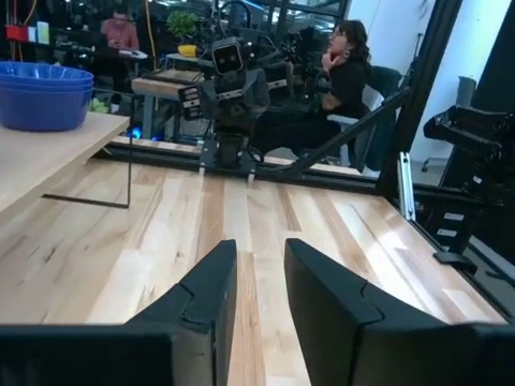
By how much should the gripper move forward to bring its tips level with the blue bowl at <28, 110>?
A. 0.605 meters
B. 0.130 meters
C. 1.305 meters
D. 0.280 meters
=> D
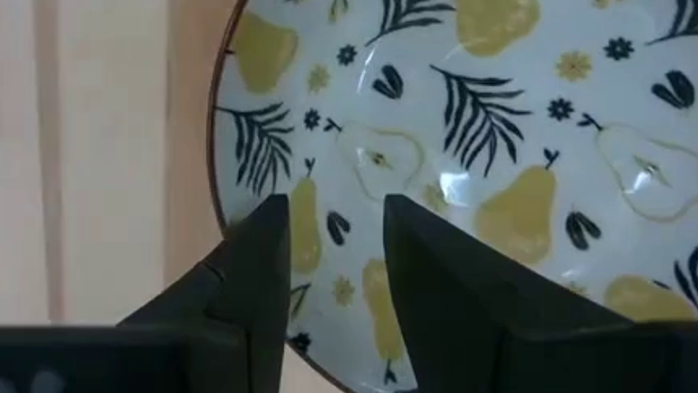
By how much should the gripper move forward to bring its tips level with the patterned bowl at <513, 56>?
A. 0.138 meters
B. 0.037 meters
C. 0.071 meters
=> B
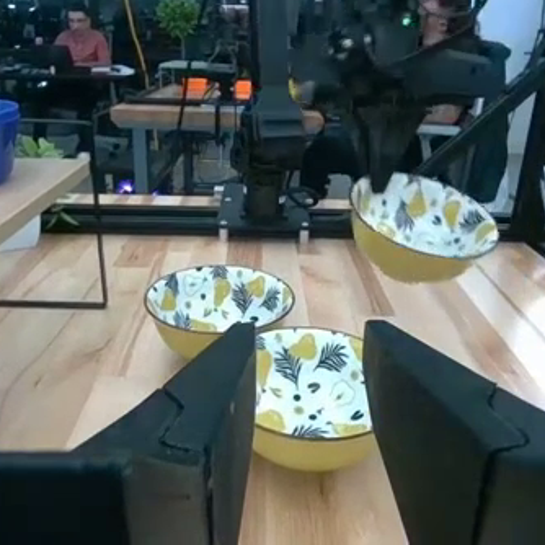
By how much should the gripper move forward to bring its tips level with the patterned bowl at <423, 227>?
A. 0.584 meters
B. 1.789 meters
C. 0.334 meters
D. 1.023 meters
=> C
